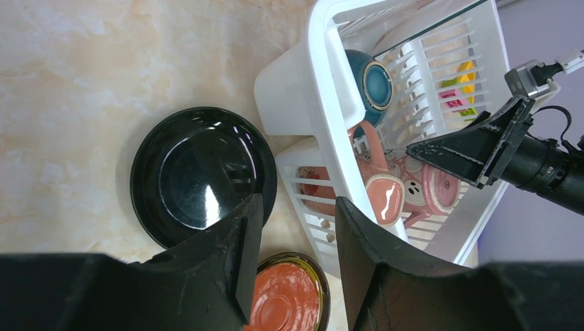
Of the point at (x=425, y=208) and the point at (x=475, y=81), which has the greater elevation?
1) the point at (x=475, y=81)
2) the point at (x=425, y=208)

2)

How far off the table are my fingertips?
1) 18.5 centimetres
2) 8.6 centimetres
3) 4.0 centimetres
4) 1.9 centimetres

1)

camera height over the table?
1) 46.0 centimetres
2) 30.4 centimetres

2)

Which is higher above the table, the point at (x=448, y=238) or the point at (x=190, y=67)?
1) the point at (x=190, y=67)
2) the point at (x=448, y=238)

2)

